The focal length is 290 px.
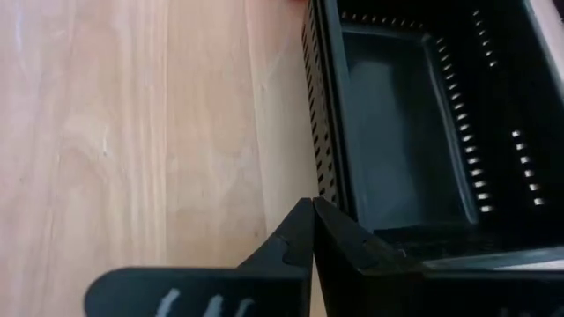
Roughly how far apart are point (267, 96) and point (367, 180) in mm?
74

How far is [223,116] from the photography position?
153 millimetres

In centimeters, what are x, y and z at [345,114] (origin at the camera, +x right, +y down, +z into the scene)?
(2.6, -1.9, 11.7)

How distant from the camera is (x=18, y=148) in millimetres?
126

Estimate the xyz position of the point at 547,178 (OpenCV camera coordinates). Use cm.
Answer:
(12.7, 0.8, 13.5)

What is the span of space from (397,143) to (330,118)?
69mm

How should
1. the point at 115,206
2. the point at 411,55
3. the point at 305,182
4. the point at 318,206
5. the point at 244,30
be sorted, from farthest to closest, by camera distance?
the point at 411,55, the point at 244,30, the point at 305,182, the point at 115,206, the point at 318,206

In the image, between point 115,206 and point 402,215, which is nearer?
point 115,206

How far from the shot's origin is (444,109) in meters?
0.187

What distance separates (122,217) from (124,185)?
0.59 inches

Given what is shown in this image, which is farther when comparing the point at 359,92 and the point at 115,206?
the point at 359,92

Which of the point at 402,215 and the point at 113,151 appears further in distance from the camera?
the point at 402,215

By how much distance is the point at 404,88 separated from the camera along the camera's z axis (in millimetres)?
187

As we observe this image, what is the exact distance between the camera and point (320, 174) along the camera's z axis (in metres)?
0.146

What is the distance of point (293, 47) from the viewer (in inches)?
7.06

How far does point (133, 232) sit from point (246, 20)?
137mm

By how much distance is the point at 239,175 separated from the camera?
14.5 centimetres

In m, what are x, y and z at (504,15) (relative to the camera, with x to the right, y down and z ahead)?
(0.122, -0.080, 0.155)

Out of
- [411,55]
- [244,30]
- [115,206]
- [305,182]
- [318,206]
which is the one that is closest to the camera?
[318,206]

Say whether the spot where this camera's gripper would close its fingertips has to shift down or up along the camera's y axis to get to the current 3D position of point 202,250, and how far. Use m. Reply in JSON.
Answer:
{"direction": "down", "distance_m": 0.023}

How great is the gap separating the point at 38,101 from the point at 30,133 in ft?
0.053

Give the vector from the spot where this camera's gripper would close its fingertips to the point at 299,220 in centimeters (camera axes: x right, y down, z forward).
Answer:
(-0.6, -0.1, -2.7)

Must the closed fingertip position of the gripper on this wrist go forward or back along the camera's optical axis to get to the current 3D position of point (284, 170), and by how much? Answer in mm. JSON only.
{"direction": "forward", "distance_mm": 43}

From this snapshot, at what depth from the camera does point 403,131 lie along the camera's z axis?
0.574 feet

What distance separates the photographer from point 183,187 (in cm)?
13.7

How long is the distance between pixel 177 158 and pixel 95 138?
0.039 meters

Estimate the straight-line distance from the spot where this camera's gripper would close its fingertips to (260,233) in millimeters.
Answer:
41
